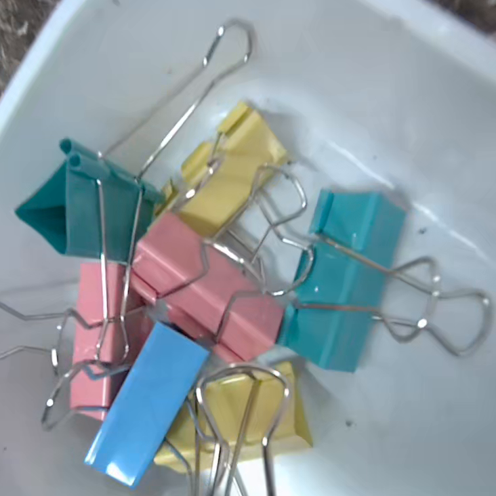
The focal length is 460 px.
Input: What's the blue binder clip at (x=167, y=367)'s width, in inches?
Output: 0.8 inches
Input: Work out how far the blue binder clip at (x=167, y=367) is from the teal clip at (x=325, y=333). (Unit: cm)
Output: 5.1 centimeters
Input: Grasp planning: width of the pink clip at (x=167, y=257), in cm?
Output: 2.7 centimeters
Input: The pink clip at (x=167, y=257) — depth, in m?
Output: 0.137 meters
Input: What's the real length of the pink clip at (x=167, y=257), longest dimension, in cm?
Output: 5.1 centimeters
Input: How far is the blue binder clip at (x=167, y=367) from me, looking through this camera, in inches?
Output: 5.8 inches
